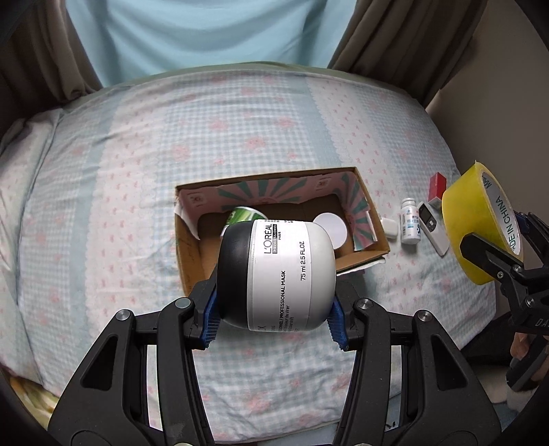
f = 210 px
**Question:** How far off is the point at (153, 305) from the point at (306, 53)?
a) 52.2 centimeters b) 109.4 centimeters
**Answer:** b

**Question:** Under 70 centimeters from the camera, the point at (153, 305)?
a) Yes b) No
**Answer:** a

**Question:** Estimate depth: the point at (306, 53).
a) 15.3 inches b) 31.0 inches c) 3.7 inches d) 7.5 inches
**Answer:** b

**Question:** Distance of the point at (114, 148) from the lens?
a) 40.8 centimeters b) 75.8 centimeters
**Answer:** a

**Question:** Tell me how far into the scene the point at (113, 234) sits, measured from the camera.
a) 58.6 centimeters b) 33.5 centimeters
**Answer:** b

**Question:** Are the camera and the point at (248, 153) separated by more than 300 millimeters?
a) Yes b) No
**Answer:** a

